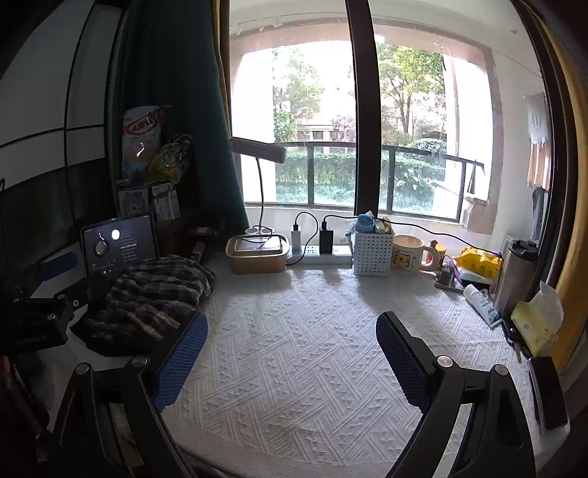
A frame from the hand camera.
Q: Which sits further from the lens, the surface at 458,109 or the mug at pixel 408,254? Tell me briefly.
A: The surface at 458,109, it's more distant.
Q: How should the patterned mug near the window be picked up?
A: Grip it gently by the handle or around its sides and keep it upright in case there is liquid inside.
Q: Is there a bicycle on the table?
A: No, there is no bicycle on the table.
Q: Estimate the extra distance from the camera to the surface at 371,152 compared with the surface at 430,321. (Unit: centimeters) Tell me briefly.
A: The surface at 371,152 is 19.8 centimeters farther back.
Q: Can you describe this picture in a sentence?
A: Two dark grippers reach over a table with a pale patterned cloth, with household items around its edges and a bright window behind it.
Q: Need the camera-distance difference: the power strip at pixel 316,252 minus the white basket at pixel 372,252. (Unit: centimeters) Tell me briefly.
A: The gap is 10.8 centimeters.
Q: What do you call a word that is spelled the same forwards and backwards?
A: It is called a palindrome.
